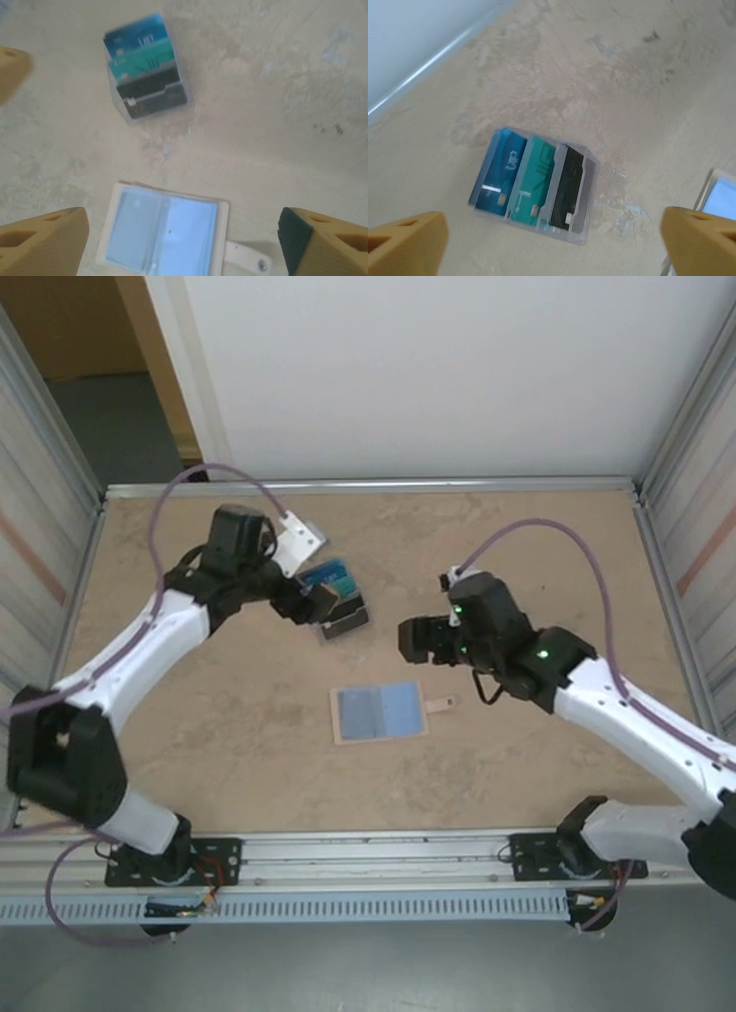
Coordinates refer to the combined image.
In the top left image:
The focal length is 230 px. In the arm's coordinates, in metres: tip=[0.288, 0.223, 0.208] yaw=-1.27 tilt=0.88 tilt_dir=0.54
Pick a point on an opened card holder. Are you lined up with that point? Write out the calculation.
Opened card holder: at (163, 233)
Going straight down, the gripper lands at: (231, 222)
Error right in the picture ≈ -0.081 m
Error up in the picture ≈ -0.012 m
Picture right, in the arm's axes = (cos(yaw), sin(yaw)) = (cos(-1.27), sin(-1.27)) = (0.296, -0.955)
Picture up, in the arm's axes = (-sin(yaw), cos(yaw)) = (0.955, 0.296)
Move = error right × picture right + error up × picture up = -0.081 × (0.296, -0.955) + (-0.012) × (0.955, 0.296) = (-0.035, 0.074) m
New position = tip + move = (0.288, 0.223) + (-0.035, 0.074) = (0.253, 0.297) m
Length of the move = √((-0.035)² + 0.074²) = 0.082 m
Lined up (within 0.02 m)? 0.082 ≥ 0.02, so no
